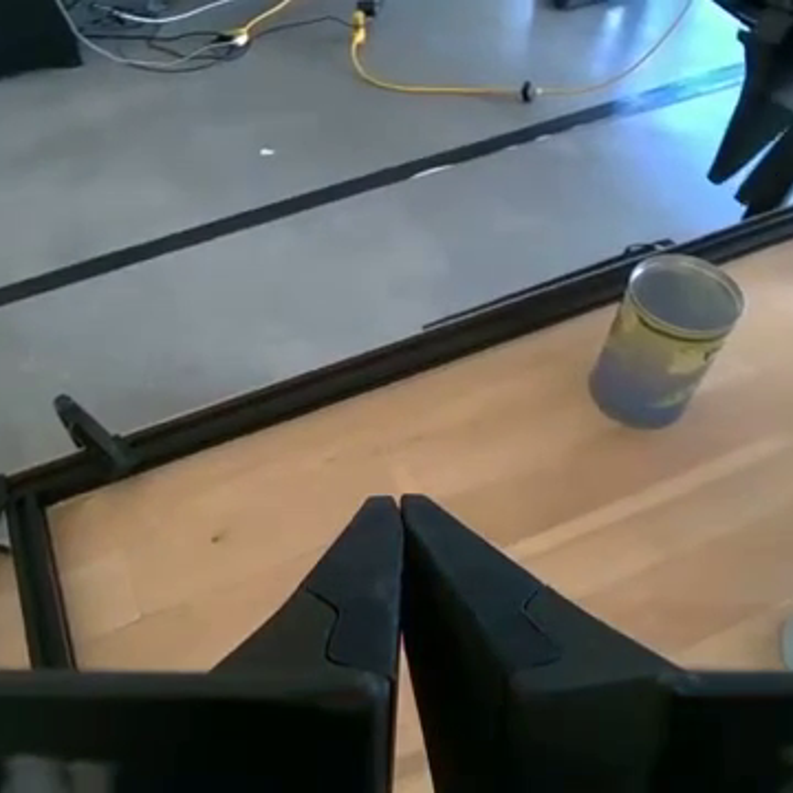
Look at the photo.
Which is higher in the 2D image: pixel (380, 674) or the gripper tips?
The gripper tips are higher in the 2D image.
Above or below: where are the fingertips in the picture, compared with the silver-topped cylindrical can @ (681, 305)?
In the picture, the fingertips are below the silver-topped cylindrical can @ (681, 305).
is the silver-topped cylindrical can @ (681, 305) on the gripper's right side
Yes
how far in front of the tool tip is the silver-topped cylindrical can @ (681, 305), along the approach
Still 34.5 centimeters.
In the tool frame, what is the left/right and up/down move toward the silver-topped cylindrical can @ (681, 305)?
Go 21.4 centimeters to the right and 3.9 centimeters down.
